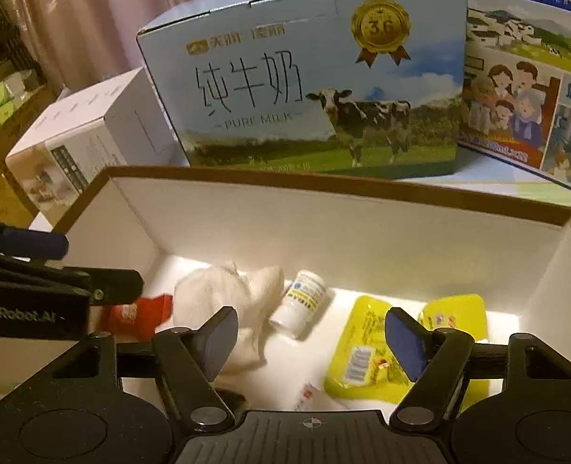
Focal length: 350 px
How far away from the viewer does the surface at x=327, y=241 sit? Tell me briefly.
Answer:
Depth: 233 mm.
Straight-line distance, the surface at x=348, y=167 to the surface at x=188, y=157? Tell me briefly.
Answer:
Around 162 mm.
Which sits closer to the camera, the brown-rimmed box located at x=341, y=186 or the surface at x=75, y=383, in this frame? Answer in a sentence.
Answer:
The nearer one is the surface at x=75, y=383.
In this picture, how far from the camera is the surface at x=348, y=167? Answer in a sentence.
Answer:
The depth is 341 mm.
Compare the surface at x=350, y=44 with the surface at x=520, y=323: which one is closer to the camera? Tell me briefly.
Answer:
Closer: the surface at x=520, y=323
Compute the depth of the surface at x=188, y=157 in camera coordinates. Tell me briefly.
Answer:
Close to 349 mm.
